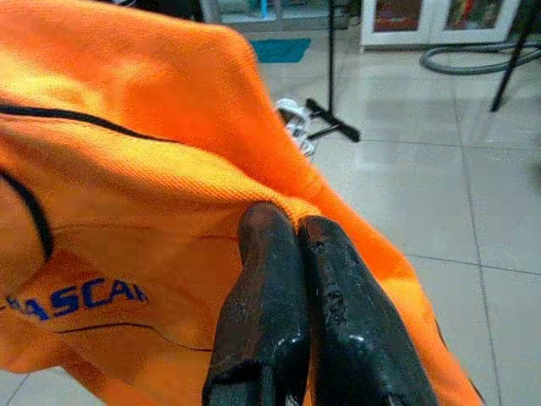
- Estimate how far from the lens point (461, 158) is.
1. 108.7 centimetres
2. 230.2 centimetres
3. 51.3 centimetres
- 1. 108.7 centimetres
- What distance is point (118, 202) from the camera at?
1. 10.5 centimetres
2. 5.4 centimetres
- 1. 10.5 centimetres
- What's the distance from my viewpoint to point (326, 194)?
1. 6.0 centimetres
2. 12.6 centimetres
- 2. 12.6 centimetres
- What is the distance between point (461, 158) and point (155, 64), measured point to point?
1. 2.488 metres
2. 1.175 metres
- 2. 1.175 metres
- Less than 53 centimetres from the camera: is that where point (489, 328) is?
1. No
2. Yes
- 1. No
